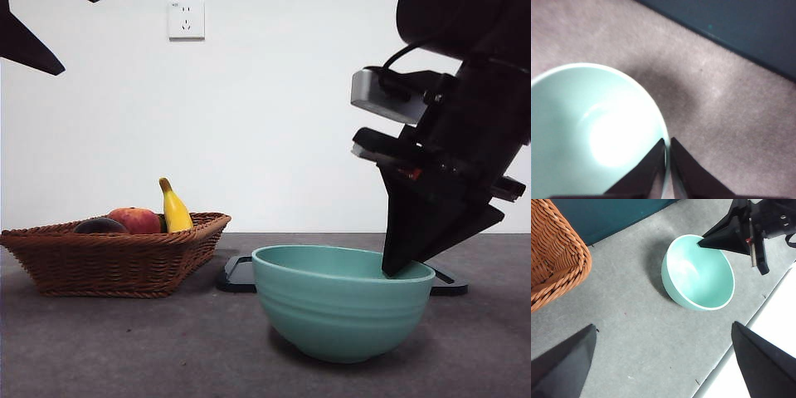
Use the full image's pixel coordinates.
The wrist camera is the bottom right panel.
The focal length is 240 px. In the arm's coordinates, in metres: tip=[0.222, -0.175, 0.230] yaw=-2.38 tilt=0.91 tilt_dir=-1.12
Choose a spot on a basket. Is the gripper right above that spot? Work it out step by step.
Basket: pixel (545, 250)
Where the gripper would land: (604, 371)
Gap right in the picture ≈ -0.094 m
Gap up in the picture ≈ 0.134 m
Picture right, in the arm's axes = (cos(yaw), sin(yaw)) = (cos(-2.38), sin(-2.38)) = (-0.724, -0.690)
Picture up, in the arm's axes = (-sin(yaw), cos(yaw)) = (0.690, -0.724)
Move = gap right × picture right + gap up × picture up = -0.094 × (-0.724, -0.690) + 0.134 × (0.690, -0.724) = (0.161, -0.032) m
New position = tip + move = (0.222, -0.175) + (0.161, -0.032) = (0.383, -0.207) m
Length of the move = √(0.161² + (-0.032)²) = 0.164 m
Lined up (within 0.02 m)? 0.164 ≥ 0.02, so no
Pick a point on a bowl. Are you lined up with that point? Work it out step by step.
Bowl: pixel (697, 275)
Where the gripper would land: (604, 371)
Gap right in the picture ≈ 0.138 m
Gap up in the picture ≈ 0.155 m
Picture right, in the arm's axes = (cos(yaw), sin(yaw)) = (cos(-2.38), sin(-2.38)) = (-0.724, -0.690)
Picture up, in the arm's axes = (-sin(yaw), cos(yaw)) = (0.690, -0.724)
Move = gap right × picture right + gap up × picture up = 0.138 × (-0.724, -0.690) + 0.155 × (0.690, -0.724) = (0.007, -0.207) m
New position = tip + move = (0.222, -0.175) + (0.007, -0.207) = (0.229, -0.382) m
Length of the move = √(0.007² + (-0.207)²) = 0.207 m
Lined up (within 0.02 m)? 0.207 ≥ 0.02, so no
